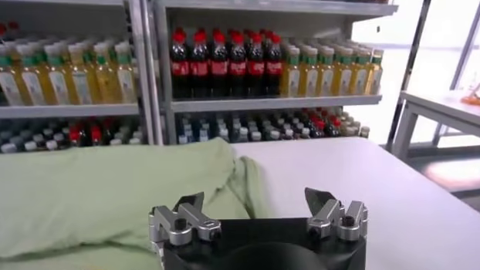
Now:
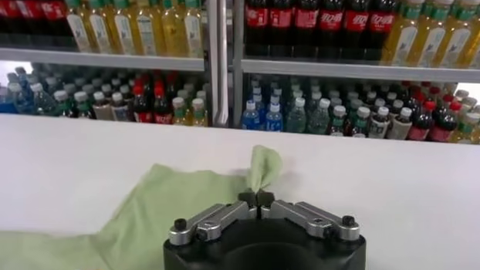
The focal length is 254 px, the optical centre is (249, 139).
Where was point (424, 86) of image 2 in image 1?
[318, 111]
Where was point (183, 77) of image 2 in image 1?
[118, 121]
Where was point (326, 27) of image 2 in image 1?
[235, 73]
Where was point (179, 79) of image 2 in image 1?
[114, 124]
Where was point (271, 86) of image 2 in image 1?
[199, 121]
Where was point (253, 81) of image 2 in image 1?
[184, 119]
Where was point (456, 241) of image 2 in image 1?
hidden
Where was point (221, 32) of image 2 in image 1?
[150, 81]
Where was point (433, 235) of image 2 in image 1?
hidden
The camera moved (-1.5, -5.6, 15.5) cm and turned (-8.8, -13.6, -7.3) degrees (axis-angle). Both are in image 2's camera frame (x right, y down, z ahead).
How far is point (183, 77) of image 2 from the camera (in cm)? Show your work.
Match in image 1: (118, 121)
Lens distortion: small
Corrected for the turn = (118, 121) rotated by (8.8, 13.6, 7.3) degrees = (190, 72)
Parallax in x = 190 - 183 = 7 px, too small to triangulate
Depth by eye ≈ 85.6 cm
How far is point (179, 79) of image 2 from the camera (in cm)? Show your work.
Match in image 1: (114, 124)
Lens distortion: small
Corrected for the turn = (114, 124) rotated by (8.8, 13.6, 7.3) degrees = (187, 75)
Parallax in x = 187 - 179 = 8 px, too small to triangulate
Depth by eye ≈ 85.5 cm
